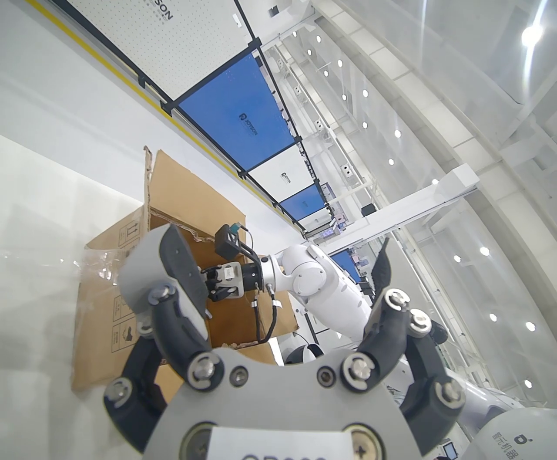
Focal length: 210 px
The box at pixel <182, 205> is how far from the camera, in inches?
16.1
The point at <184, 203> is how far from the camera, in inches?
16.3
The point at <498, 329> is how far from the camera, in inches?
258.3
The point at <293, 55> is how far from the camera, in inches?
350.5
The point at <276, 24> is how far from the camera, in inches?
283.3
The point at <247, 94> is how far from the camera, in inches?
90.8
